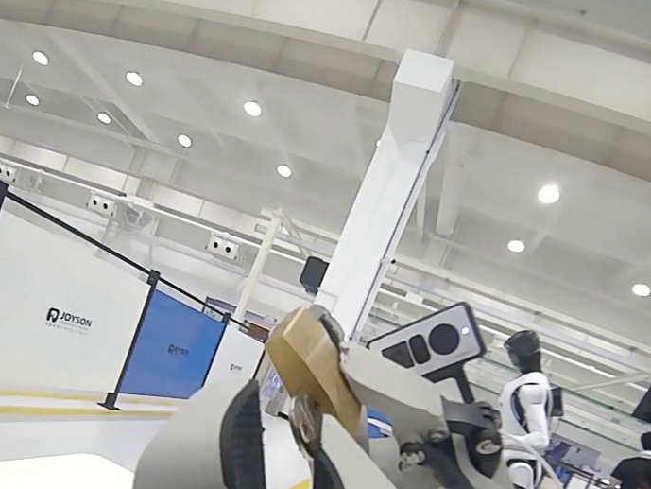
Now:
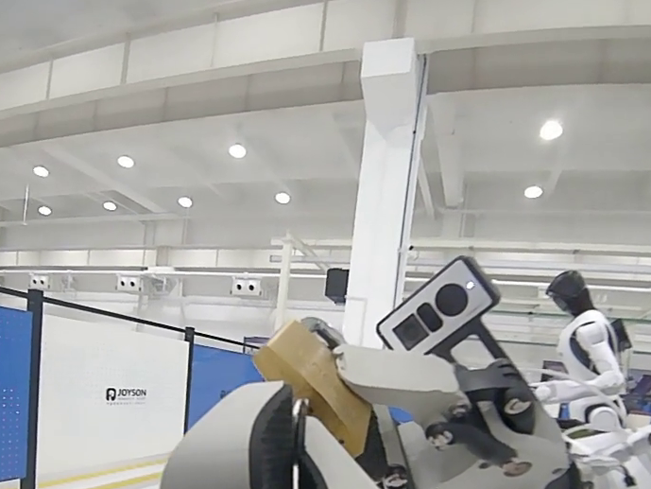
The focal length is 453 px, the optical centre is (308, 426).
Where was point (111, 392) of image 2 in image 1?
[53, 312]
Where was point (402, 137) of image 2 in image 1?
[415, 153]
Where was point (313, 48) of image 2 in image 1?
[356, 35]
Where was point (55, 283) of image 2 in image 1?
[22, 179]
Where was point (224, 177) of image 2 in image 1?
[231, 130]
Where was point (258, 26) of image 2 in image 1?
out of view
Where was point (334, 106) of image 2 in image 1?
[360, 99]
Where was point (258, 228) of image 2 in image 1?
[251, 192]
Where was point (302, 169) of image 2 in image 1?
[311, 150]
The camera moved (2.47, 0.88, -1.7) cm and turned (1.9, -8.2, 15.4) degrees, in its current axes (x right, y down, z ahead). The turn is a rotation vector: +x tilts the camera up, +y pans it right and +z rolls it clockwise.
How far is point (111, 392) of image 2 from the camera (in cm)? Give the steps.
Match in image 1: (53, 312)
Lens distortion: small
Without the rotation = (53, 312) rotated by (-1.9, 8.2, -15.4) degrees = (116, 393)
Parallax in x = 116 - 111 = 5 px, too small to triangulate
Estimated depth ~ 293.2 cm
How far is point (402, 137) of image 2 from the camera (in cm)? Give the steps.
Match in image 1: (415, 153)
Lens distortion: too large to triangulate
Estimated depth ~ 619.0 cm
